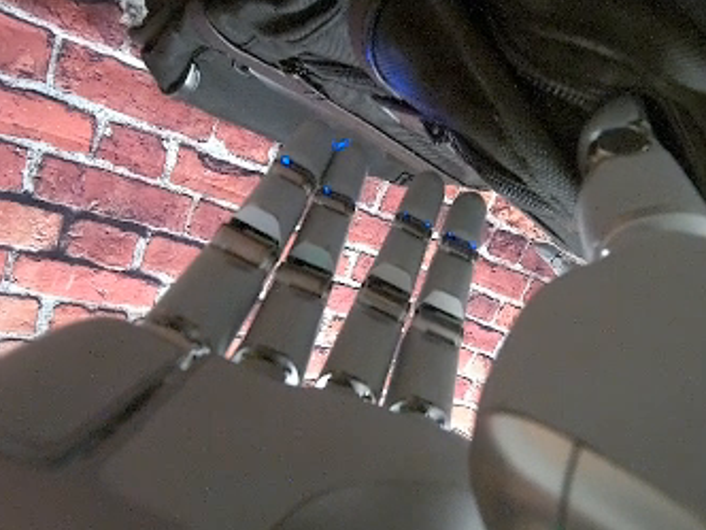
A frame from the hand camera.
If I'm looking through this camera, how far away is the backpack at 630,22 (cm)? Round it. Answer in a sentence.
The range from the camera to the backpack at 630,22 is 11cm.

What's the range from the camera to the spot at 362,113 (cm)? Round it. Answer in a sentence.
The spot at 362,113 has a depth from the camera of 33cm.

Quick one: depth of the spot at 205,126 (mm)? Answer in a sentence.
Along the camera's viewing axis, the spot at 205,126 is 718mm out.

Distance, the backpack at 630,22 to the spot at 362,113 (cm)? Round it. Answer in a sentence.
The actual distance between the backpack at 630,22 and the spot at 362,113 is close to 24cm.

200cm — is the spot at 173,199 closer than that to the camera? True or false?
True

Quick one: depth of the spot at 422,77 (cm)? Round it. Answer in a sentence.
Looking through the camera, the spot at 422,77 is about 15cm away.

